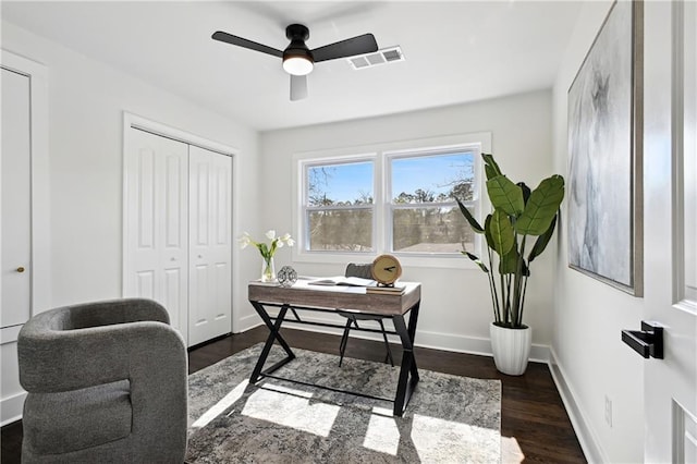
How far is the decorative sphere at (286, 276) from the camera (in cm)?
265.8
